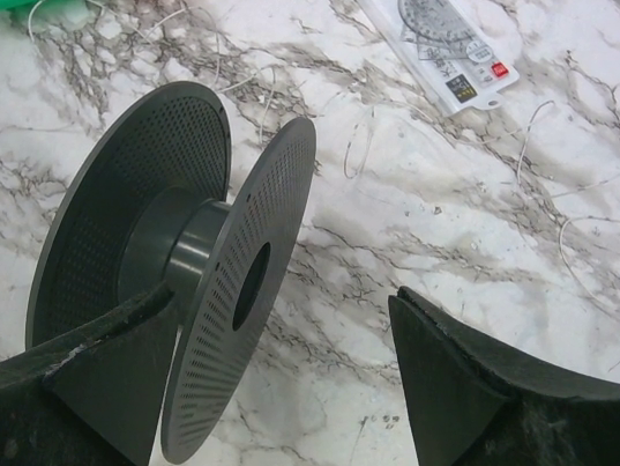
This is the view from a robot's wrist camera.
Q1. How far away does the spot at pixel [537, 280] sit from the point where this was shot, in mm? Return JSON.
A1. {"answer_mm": 365}

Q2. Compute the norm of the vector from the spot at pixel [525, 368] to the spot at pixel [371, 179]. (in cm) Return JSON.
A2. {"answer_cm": 32.0}

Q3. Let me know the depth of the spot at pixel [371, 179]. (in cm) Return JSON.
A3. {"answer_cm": 39.2}

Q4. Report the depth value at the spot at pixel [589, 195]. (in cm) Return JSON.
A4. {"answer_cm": 38.6}

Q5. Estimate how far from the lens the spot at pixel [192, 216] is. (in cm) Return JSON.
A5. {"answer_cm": 23.9}

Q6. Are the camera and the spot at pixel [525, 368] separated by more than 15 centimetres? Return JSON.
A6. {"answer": false}

